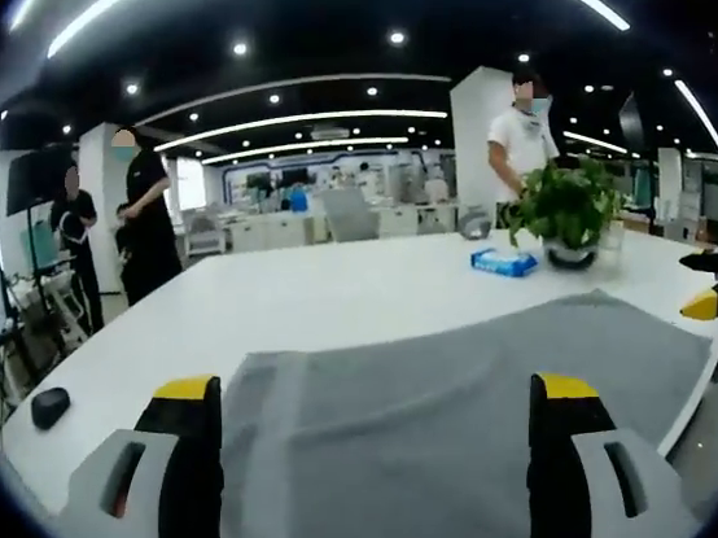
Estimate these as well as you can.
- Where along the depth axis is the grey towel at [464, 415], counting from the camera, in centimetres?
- about 23.6 cm
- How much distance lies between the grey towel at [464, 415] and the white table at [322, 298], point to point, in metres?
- about 0.404 m
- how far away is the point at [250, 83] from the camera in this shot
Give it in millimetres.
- about 2988 mm
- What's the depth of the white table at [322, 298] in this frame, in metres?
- about 0.585 m
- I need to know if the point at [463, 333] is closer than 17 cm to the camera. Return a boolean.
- false
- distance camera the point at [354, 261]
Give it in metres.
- about 0.875 m
